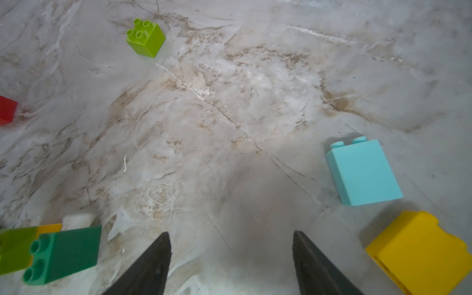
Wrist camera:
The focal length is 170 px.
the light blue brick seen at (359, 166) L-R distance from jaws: 9 cm right.
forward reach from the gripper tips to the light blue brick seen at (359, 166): 4 cm.
